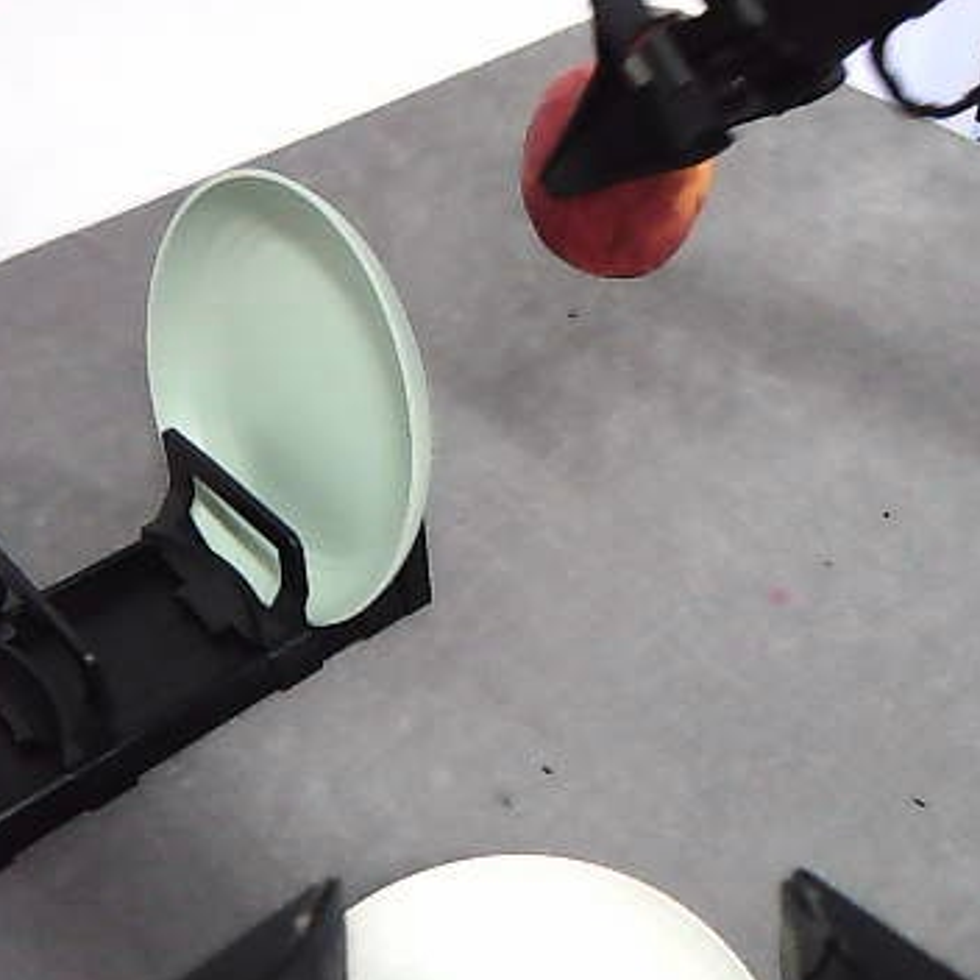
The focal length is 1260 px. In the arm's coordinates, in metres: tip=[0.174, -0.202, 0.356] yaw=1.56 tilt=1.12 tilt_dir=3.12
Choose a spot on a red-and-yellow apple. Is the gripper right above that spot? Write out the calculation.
Red-and-yellow apple: pixel (616, 193)
Spot straight below the gripper: below the picture
Error right in the picture ≈ 0.024 m
Error up in the picture ≈ 0.423 m
Picture right, in the arm's axes = (cos(yaw), sin(yaw)) = (cos(1.56), sin(1.56)) = (0.011, 1.000)
Picture up, in the arm's axes = (-sin(yaw), cos(yaw)) = (-1.000, 0.011)
Move = error right * picture right + error up * picture up = 0.024 * (0.011, 1.000) + 0.423 * (-1.000, 0.011) = (-0.423, 0.029) m
New position = tip + move = (0.174, -0.202) + (-0.423, 0.029) = (-0.249, -0.173) m
Length of the move = sqrt((-0.423)^2 + 0.029^2) = 0.424 m
Lined up (within 0.02 m)? 0.424 >= 0.02, so no
